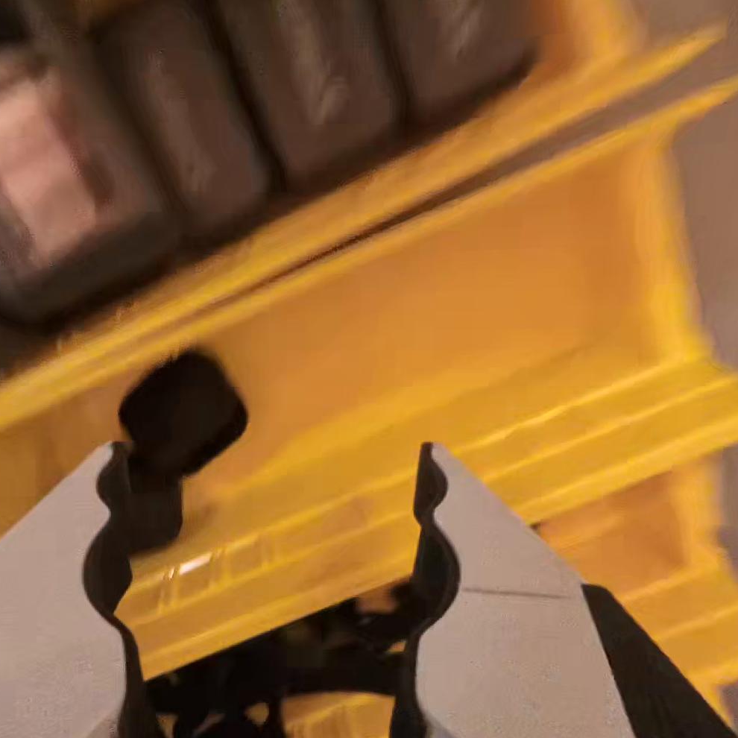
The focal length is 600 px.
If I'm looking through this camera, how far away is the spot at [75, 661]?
About 6.7 centimetres.
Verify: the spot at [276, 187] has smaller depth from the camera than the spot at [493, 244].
Yes.
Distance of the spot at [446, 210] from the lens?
About 19.3 centimetres.
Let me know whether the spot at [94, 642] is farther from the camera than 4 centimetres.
Yes.
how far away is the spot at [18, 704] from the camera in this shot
About 5.9 centimetres.
